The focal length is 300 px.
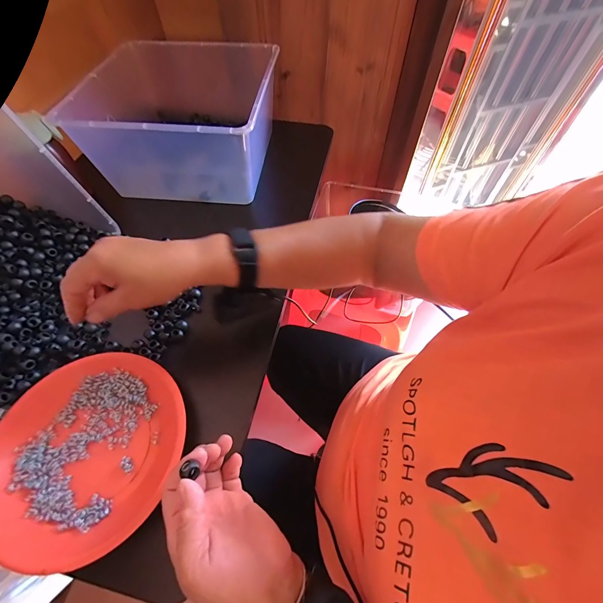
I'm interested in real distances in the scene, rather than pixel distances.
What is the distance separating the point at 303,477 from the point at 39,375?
43.2cm

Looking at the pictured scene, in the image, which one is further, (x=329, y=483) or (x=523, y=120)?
(x=523, y=120)

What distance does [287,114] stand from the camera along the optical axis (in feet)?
2.36

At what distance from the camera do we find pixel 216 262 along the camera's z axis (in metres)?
0.29

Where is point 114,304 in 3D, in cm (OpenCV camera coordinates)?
(-17.6, 0.3, 28.7)

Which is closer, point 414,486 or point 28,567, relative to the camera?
point 414,486

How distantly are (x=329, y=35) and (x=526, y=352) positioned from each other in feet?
2.32

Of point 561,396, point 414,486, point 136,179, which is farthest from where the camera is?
point 136,179

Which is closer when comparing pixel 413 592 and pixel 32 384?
pixel 413 592

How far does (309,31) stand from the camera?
59.8 centimetres

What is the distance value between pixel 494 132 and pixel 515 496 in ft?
2.81

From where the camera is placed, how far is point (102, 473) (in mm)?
315

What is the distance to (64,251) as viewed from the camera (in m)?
0.45

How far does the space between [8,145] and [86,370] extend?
0.37m

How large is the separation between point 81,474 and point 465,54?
2.39 m

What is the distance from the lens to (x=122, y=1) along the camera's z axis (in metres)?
0.73

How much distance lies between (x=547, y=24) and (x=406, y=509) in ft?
2.79

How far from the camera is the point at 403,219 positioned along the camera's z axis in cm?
32.5

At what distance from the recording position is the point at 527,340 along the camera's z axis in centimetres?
19.1

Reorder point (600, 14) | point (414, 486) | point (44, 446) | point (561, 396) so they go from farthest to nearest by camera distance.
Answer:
point (600, 14) > point (44, 446) > point (414, 486) > point (561, 396)

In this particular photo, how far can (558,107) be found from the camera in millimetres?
730

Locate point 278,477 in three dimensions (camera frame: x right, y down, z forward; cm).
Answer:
(-4.2, 31.5, 54.2)

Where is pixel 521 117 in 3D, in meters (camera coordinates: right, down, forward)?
(0.529, -0.442, 0.731)
